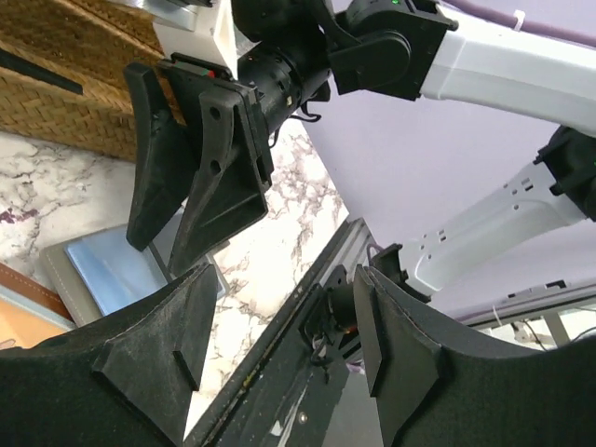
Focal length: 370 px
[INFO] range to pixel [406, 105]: 69.6 centimetres
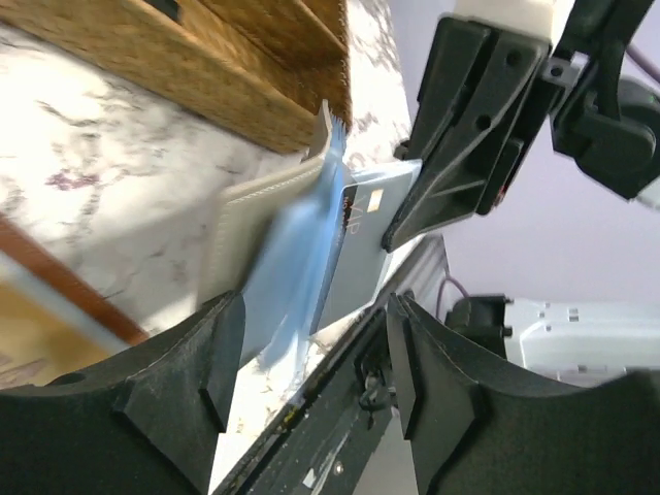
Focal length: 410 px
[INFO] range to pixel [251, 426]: 29.7 centimetres
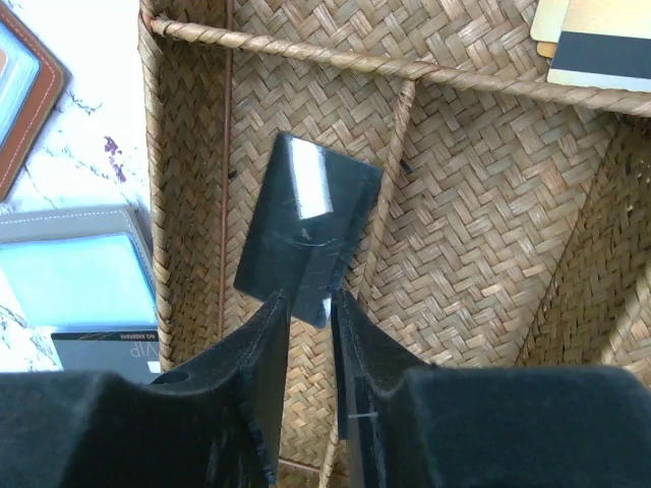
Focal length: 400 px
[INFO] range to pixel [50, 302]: 23.8 centimetres
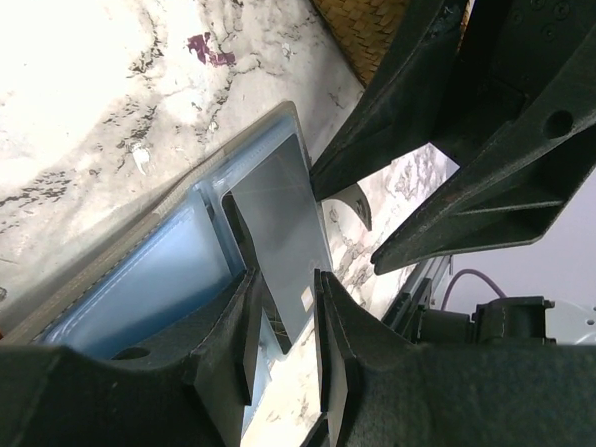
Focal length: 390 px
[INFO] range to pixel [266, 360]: 17.3 centimetres
